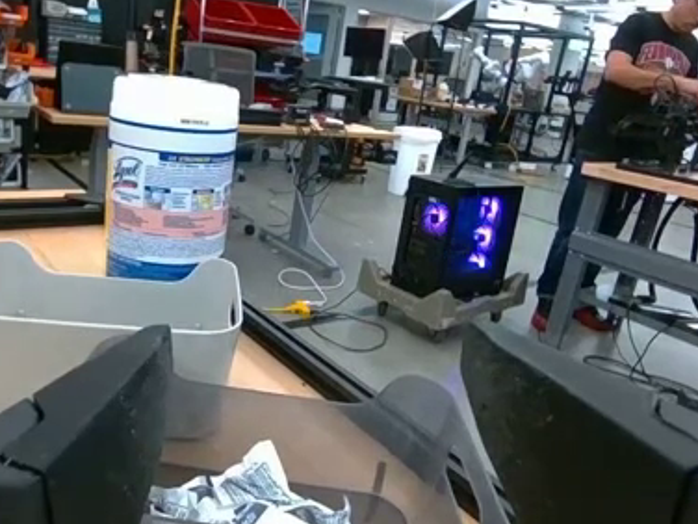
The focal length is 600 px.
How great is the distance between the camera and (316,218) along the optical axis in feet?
14.552

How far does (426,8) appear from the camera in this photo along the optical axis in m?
5.618

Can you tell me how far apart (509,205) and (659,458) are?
3.030 meters

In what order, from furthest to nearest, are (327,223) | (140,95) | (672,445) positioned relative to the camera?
(327,223) > (140,95) > (672,445)

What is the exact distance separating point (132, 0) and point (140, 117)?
146.34 inches

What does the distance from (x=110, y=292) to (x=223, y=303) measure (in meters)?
0.099

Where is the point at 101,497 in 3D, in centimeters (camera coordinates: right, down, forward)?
(-3.0, 2.9, 7.0)

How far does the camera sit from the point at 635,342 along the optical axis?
3.079 metres

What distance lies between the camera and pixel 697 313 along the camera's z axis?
2.935m

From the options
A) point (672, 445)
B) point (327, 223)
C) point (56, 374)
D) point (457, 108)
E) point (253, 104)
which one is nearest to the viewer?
point (672, 445)

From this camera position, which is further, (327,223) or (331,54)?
(331,54)

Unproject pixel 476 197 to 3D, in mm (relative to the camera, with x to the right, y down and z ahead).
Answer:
(557, -293, 2831)

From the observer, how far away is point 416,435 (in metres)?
0.393

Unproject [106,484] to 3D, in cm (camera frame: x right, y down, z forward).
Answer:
(-3.0, 2.8, 7.2)

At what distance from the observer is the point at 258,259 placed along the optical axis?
11.263 feet

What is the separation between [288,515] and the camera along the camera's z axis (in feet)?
1.048

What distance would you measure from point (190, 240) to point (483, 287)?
8.812ft

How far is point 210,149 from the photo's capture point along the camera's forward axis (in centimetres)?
49.8

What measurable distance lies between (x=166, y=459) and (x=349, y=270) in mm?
3136

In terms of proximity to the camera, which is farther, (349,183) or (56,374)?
(349,183)

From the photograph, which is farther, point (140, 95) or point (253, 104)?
point (253, 104)

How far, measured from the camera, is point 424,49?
503.5 cm

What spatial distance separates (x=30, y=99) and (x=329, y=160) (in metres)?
3.085
